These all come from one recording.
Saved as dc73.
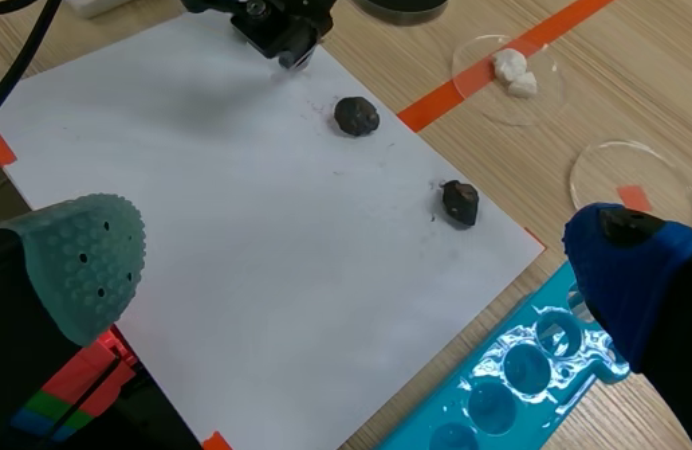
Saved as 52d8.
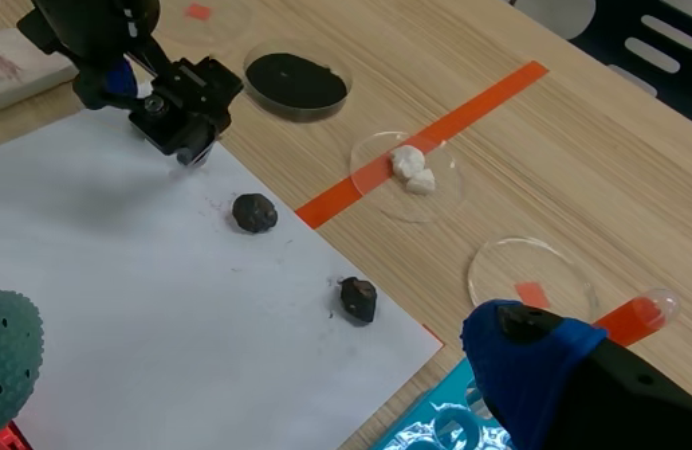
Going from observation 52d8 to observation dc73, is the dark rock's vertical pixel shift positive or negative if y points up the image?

positive

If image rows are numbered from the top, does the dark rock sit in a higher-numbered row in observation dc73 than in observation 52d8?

no

